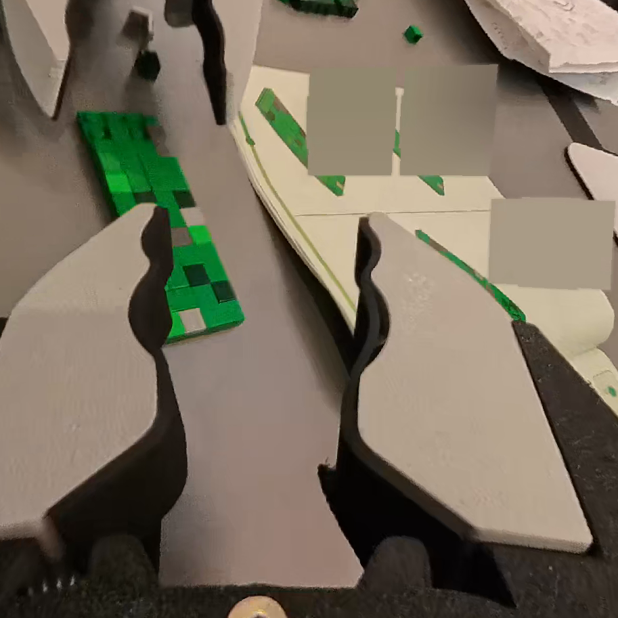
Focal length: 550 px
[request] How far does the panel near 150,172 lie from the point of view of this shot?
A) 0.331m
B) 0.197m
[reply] B
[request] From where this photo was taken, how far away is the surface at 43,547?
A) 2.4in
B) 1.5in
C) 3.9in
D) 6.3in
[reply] A
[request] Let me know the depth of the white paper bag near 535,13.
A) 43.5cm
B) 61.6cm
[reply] A
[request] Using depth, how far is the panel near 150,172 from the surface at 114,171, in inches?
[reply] 0.6in
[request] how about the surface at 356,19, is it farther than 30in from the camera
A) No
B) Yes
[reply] A
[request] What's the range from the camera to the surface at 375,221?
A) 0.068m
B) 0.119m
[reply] B
